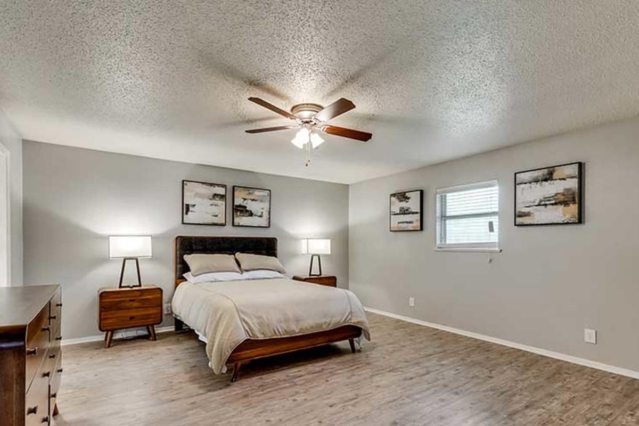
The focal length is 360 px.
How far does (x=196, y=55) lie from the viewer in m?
2.17

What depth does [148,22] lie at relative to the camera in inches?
72.4

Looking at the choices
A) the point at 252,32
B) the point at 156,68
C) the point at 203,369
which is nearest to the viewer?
the point at 252,32

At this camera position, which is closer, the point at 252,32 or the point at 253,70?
the point at 252,32

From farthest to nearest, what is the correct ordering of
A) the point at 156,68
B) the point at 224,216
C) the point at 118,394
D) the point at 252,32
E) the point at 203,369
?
the point at 224,216
the point at 203,369
the point at 118,394
the point at 156,68
the point at 252,32

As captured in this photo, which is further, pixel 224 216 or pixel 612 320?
pixel 224 216

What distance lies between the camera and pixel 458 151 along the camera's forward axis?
443cm

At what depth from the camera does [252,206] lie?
5.61m

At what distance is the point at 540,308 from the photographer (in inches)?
151

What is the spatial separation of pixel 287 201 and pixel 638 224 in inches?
176

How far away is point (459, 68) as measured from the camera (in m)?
2.32

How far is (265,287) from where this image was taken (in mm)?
4039

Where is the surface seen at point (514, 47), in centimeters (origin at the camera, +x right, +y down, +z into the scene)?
(112, -95, 206)

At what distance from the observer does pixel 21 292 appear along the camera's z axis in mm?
2061

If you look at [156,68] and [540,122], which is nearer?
[156,68]

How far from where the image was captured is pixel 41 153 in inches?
162

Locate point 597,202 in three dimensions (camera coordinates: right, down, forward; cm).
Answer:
(267, -10, 343)

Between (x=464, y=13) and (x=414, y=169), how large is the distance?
12.5 feet

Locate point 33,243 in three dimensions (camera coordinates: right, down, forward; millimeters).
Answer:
(-3223, 339, 4023)

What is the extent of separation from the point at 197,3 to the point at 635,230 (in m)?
3.88

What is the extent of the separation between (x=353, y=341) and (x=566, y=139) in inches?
121

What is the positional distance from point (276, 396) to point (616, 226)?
339 centimetres

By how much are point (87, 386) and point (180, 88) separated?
100 inches
